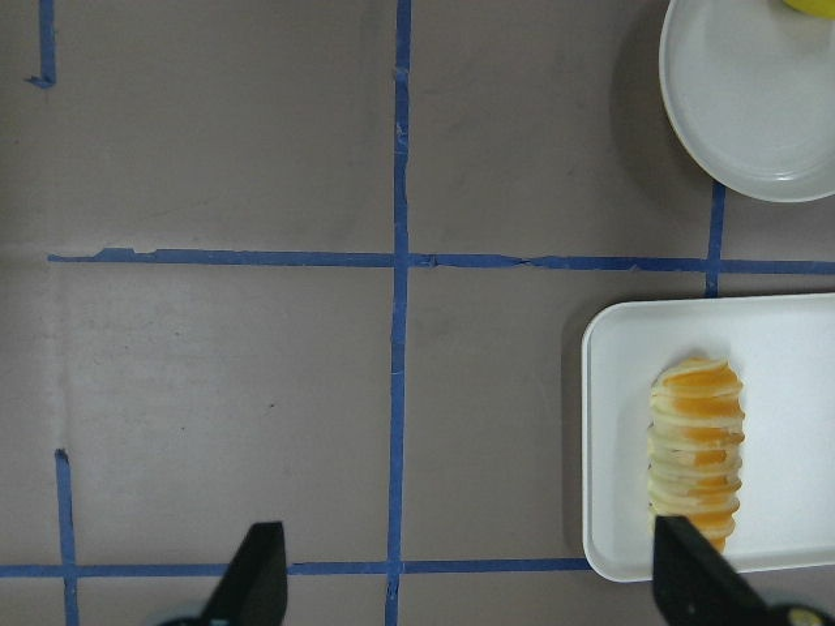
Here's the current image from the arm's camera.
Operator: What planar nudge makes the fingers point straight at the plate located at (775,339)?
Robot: 26.2 cm to the right / 0.3 cm up
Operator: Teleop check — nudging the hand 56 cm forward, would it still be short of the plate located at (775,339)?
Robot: no
